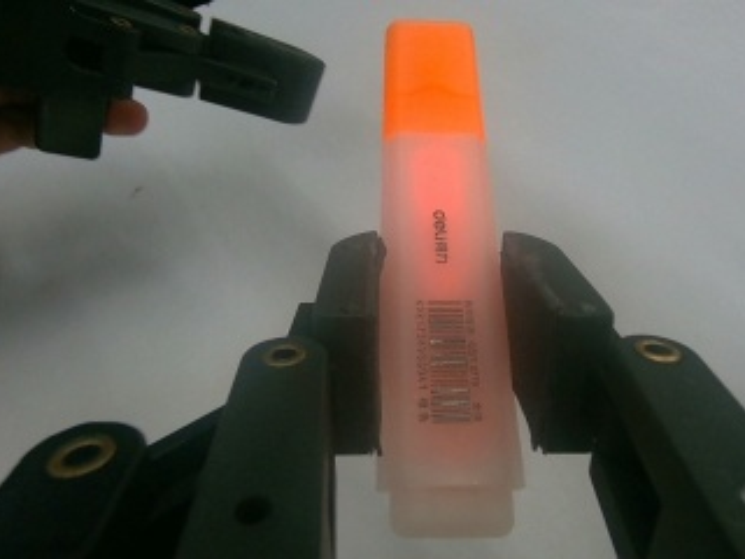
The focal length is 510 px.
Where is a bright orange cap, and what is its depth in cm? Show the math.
Location: (448, 96)
Endpoints: (385, 79), (476, 79)
Apparent size = 476 - 385 = 91 px
Actual size ~ 2.3 cm
Distance = focal length * actual size / apparent size = 510 * 2.3 / 91 = 12.9 cm
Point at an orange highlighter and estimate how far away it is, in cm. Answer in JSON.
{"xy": [450, 460], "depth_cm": 8.5}
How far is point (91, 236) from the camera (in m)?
0.23
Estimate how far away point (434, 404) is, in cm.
8.9
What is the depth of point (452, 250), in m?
0.10
